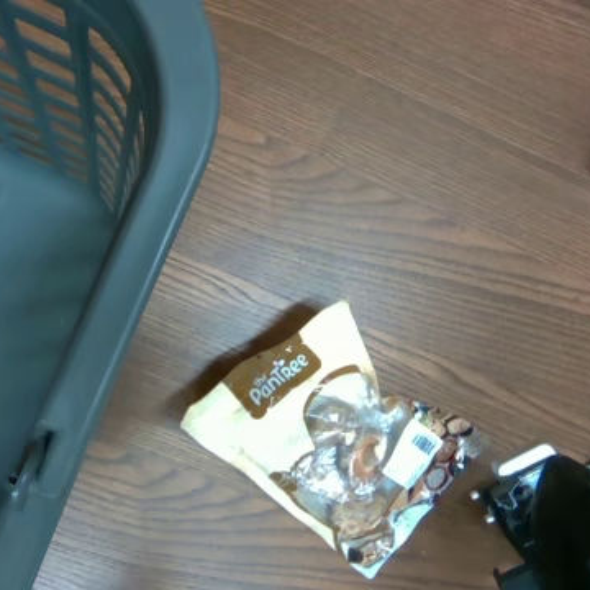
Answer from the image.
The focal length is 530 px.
- fingertips → the packet located at (x=354, y=453): 346 mm
